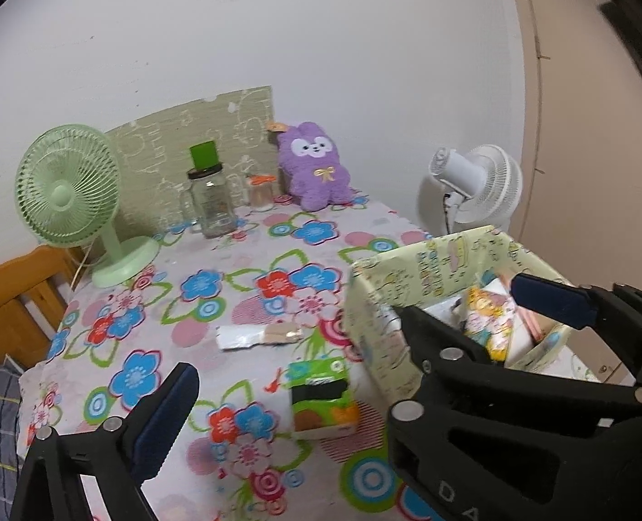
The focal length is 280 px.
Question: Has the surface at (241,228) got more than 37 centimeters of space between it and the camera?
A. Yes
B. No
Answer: A.

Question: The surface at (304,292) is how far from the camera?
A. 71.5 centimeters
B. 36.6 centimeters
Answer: B.

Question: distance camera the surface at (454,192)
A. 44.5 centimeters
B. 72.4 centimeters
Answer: B.

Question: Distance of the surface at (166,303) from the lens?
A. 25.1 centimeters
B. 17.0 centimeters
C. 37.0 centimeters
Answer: C.

